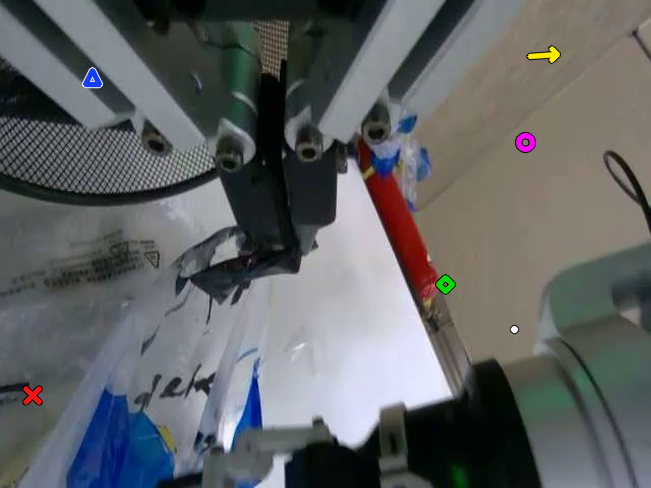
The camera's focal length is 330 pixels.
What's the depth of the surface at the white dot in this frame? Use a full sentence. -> The surface at the white dot is at a depth of 1.91 m.
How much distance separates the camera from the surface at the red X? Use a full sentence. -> Along the camera's viewing axis, the surface at the red X is 0.26 m out.
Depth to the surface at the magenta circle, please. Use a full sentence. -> In camera coordinates, the surface at the magenta circle has a depth of 1.91 m.
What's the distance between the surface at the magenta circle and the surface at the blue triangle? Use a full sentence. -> In the real scene, the surface at the magenta circle and the surface at the blue triangle are separated by 2.22 m, point to point.
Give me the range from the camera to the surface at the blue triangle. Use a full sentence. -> The depth of the surface at the blue triangle is 0.07 m.
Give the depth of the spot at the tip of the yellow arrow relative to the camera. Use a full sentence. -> The spot at the tip of the yellow arrow sits 1.53 m from the camera.
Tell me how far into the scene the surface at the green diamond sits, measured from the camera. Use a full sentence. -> The surface at the green diamond appears at a camera distance of 2.15 m.
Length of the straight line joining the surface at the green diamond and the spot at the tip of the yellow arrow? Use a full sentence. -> The surface at the green diamond and the spot at the tip of the yellow arrow sit about 1.11 m from each other.
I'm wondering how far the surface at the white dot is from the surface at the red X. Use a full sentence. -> The surface at the red X and the surface at the white dot are 2.12 m apart.
